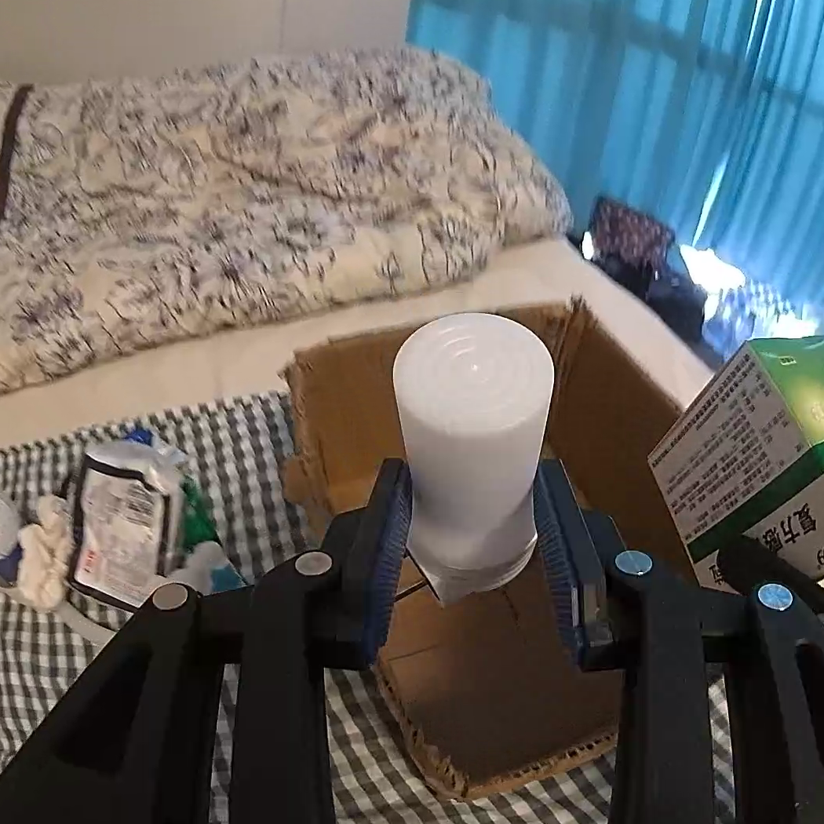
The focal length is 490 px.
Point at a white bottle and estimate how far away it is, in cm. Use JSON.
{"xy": [473, 441], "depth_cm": 8.6}
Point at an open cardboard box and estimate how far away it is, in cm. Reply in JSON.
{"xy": [614, 394], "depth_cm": 34.7}
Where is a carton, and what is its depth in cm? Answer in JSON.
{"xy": [803, 457], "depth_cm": 11.0}
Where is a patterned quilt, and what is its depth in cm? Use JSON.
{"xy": [175, 206], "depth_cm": 59.6}
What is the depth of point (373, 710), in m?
0.25
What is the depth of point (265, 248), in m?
0.54
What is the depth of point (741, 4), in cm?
142.7
